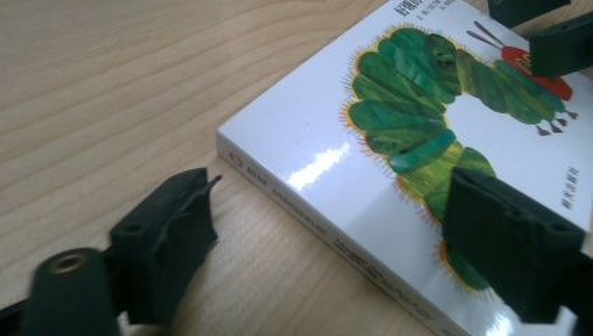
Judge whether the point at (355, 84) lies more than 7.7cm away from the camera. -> yes
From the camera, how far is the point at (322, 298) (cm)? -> 10.0cm
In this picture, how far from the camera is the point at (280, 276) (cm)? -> 10.0cm
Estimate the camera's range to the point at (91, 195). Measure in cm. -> 10.0cm
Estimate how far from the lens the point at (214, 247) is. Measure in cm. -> 10.0cm
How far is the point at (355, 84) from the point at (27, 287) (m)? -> 0.130m
